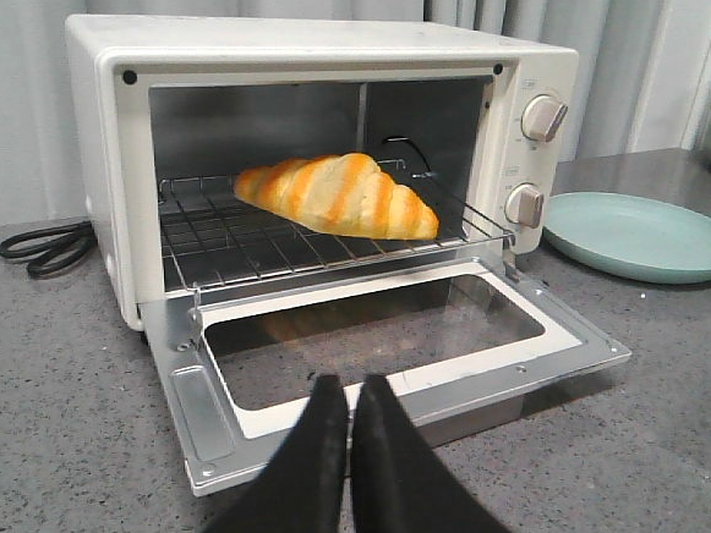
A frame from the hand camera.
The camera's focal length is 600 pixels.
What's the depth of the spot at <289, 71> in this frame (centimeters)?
The distance between the lens and the spot at <289, 71> is 36.8 cm.
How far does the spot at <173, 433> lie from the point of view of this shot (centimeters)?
The estimated depth of the spot at <173, 433> from the camera is 36.1 cm.
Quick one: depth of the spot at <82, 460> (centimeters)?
The distance from the camera to the spot at <82, 460> is 33.9 cm.
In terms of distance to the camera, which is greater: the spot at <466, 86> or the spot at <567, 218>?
Comparing how far the spot at <466, 86> and the spot at <567, 218> are from the camera, the farther is the spot at <567, 218>.
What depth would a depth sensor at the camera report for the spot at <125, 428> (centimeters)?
From the viewpoint of this photo, the spot at <125, 428> is 36.1 cm away.
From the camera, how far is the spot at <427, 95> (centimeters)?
The spot at <427, 95> sits 55.6 cm from the camera.
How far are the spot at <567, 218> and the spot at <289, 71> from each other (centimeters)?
In the real scene, the spot at <567, 218> and the spot at <289, 71> are separated by 41.7 cm, point to point.
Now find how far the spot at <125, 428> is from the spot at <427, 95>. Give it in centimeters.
From the spot at <427, 95> to the spot at <125, 428> it is 37.9 cm.
